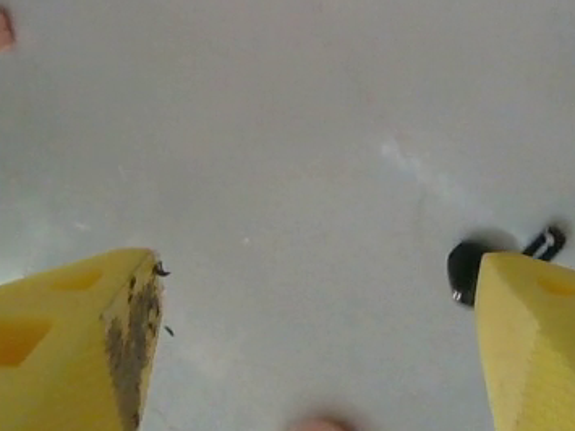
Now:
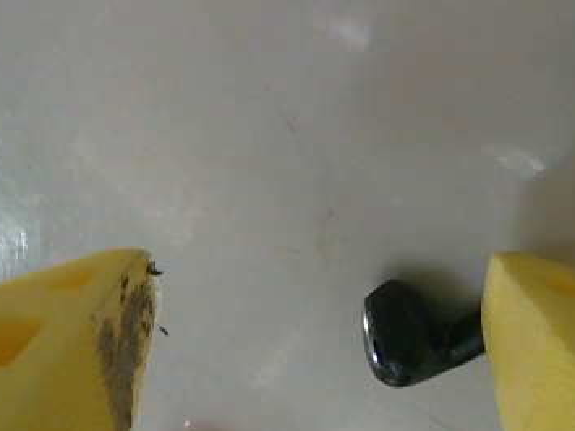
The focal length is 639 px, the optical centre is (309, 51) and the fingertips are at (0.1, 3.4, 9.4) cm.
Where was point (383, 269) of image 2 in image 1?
[463, 234]
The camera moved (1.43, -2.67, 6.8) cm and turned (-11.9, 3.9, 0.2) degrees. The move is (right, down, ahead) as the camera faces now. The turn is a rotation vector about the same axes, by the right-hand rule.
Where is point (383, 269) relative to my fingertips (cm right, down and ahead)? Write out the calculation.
In image 1: (463, 234)
Lens distortion: small
With the camera's turn undone = (463, 234) rotated by (11.9, -3.9, -0.2) degrees = (413, 95)
Disparity in y = 95 - 269 = -174 px
Pixels from centre = 95 - 51 = 44 px
Depth = (focal length * move down - pixels from centre * move ahead) / disparity = (639 * (-2.67) - 44 * 6.8) / (-174) = (-1706.13 - 299.2) / (-174) = -2005.33 / (-174) = 11.5 cm
Right of the camera = (x - centre x) * depth / focal length = (383 - 309) * 11.5 / 639 = 1.3 cm
Down from the camera = (y - centre y) * depth / focal length = (269 - 51) * 11.5 / 639 = 3.9 cm
Offset = (right, down, depth) - fingertips = (1.3, 3.9, 11.5) - (0.1, 3.4, 9.4) = (1.2, 0.5, 2.1) cm
Is that point where the fingertips would close? no
